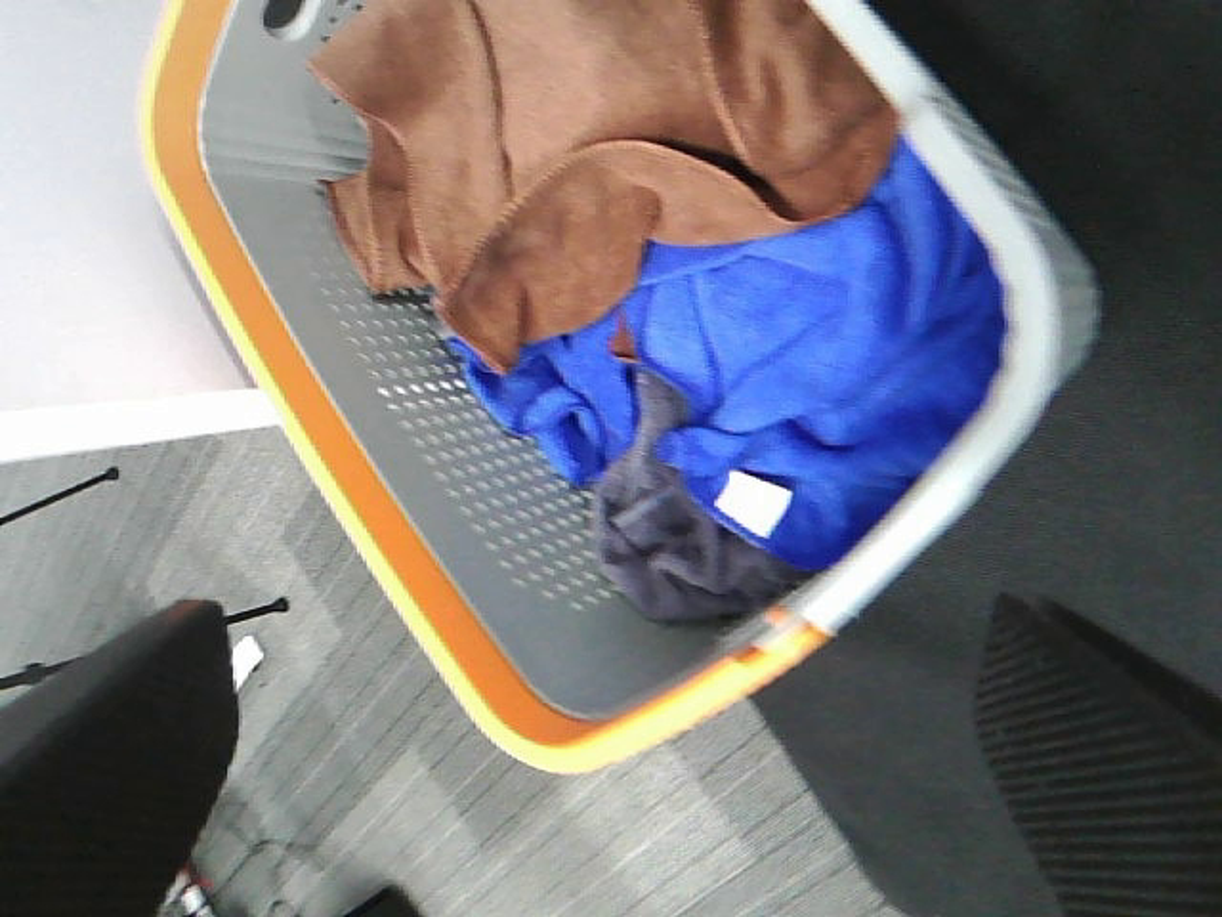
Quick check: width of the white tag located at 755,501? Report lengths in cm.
About 2.9 cm, judging by the image.

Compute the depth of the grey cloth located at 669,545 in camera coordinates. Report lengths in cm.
Maybe 43.6 cm.

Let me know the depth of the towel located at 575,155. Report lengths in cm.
The depth is 39.1 cm.

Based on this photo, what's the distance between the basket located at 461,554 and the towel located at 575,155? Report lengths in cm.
Straight line: 17.3 cm.

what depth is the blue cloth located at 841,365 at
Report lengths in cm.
Maybe 37.5 cm.

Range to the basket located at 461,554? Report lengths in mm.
Somewhere near 396 mm.

